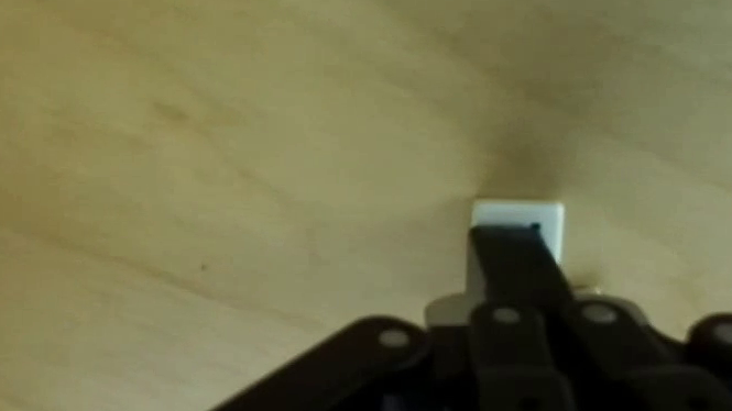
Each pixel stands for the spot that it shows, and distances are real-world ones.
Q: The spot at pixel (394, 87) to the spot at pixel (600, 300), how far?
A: Straight line: 0.060 m.
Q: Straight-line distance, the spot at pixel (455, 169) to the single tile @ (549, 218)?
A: I'd say 0.023 m.
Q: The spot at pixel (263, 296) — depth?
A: Somewhere near 0.188 m.
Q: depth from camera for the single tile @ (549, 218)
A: About 0.171 m.
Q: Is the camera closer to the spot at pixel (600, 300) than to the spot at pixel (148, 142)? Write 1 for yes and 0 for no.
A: 1
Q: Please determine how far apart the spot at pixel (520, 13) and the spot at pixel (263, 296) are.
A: My estimate is 0.085 m.
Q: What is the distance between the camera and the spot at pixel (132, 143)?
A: Maybe 0.175 m.
